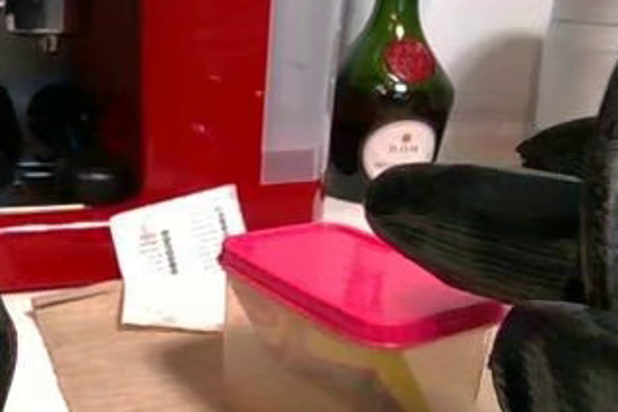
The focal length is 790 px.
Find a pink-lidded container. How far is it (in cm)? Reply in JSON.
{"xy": [355, 353], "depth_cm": 23.9}
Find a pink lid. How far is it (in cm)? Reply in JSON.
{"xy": [334, 273], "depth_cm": 26.3}
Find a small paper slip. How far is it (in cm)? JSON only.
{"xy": [171, 240], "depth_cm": 42.4}
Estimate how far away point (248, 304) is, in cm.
27.7
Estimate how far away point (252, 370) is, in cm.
28.3
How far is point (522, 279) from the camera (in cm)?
15.8
